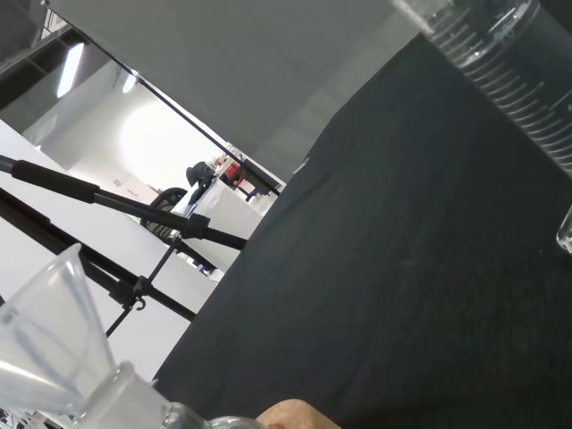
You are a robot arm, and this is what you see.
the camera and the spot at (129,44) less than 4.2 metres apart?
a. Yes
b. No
a

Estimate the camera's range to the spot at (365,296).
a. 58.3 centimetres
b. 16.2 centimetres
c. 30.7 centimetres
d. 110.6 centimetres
c

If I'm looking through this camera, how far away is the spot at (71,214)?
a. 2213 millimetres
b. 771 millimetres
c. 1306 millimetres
a

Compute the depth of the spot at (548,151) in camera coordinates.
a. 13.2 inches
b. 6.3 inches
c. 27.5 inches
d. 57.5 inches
b

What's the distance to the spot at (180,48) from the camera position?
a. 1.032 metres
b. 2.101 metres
b

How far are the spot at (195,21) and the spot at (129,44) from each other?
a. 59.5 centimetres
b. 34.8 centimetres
b

